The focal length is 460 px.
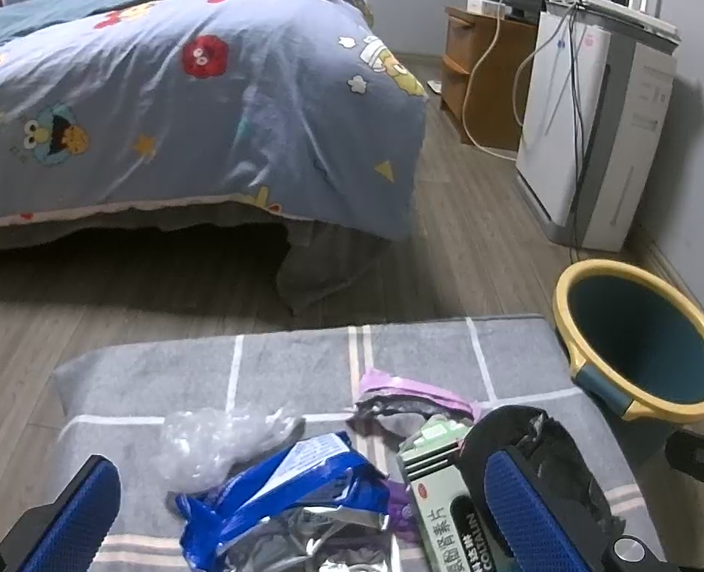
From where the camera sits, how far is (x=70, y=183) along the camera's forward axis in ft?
2.324

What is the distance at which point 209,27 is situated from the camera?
2.033 ft

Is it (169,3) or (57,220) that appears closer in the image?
(169,3)

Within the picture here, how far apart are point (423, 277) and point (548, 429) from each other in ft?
2.117

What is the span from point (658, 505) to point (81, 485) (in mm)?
769

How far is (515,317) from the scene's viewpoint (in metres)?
0.502

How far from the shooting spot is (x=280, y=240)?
39.91 inches

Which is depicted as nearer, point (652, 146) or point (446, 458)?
point (446, 458)

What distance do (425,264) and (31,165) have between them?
2.728 ft

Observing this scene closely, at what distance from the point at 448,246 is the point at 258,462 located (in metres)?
0.797

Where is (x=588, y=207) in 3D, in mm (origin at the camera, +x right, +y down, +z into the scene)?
(596, -206, 1026)

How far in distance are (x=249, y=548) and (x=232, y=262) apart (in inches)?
29.07

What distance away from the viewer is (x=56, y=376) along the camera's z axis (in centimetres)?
42.2

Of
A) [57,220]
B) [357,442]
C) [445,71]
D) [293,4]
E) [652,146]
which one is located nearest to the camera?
[357,442]

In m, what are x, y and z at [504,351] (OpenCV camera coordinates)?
(0.163, 0.066, 0.462)

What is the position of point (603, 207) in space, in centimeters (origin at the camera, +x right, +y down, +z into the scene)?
(64.3, -21.1, 102.5)

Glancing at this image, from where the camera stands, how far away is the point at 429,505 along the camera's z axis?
0.915ft

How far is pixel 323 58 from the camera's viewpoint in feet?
2.068

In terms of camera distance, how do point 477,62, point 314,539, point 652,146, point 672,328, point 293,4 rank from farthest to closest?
point 477,62 > point 652,146 > point 293,4 > point 672,328 > point 314,539

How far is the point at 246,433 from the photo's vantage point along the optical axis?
0.341m

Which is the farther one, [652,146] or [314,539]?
[652,146]

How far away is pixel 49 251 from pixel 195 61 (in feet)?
2.149

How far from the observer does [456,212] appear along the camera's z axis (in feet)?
3.862
